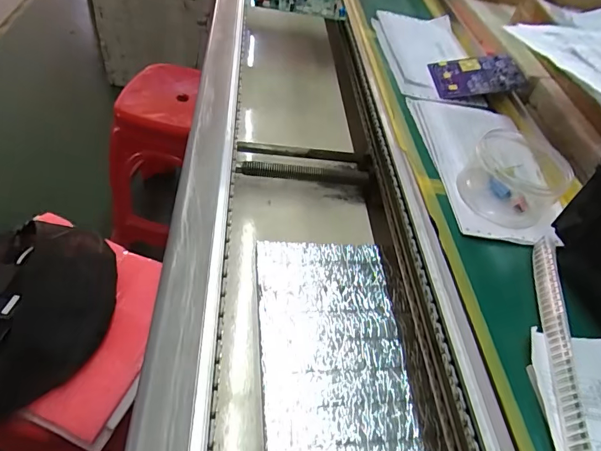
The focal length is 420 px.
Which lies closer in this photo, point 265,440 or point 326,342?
point 265,440

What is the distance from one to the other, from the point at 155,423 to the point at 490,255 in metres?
0.327

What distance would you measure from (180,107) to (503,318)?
86.6 cm

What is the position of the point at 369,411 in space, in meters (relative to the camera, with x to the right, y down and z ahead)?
(0.065, 0.174, 0.390)

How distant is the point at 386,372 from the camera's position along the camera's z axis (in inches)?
16.45

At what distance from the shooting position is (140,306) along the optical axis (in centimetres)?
58.8

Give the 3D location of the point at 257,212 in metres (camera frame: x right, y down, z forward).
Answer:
(-0.056, -0.017, 0.544)

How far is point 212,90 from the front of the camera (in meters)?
0.497

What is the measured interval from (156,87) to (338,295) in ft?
2.676

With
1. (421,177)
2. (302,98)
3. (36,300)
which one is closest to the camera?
(421,177)

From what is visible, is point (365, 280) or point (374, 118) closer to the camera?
point (365, 280)

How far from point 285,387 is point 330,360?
5.3 centimetres

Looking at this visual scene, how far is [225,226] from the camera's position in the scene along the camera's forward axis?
15.11 inches

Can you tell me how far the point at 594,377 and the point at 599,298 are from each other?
0.295 ft

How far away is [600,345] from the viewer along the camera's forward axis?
0.343 meters

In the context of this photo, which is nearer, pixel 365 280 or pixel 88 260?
pixel 365 280

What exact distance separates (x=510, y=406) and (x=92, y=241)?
22.69 inches

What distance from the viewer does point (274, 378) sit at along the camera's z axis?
40.0 cm

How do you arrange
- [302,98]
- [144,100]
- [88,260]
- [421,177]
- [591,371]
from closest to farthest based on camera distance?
1. [591,371]
2. [421,177]
3. [88,260]
4. [302,98]
5. [144,100]

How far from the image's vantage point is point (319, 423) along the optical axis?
376 mm

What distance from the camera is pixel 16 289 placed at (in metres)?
0.530

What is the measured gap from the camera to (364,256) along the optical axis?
0.514 meters

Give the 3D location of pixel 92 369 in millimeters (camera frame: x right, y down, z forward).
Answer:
(-269, 186, 540)
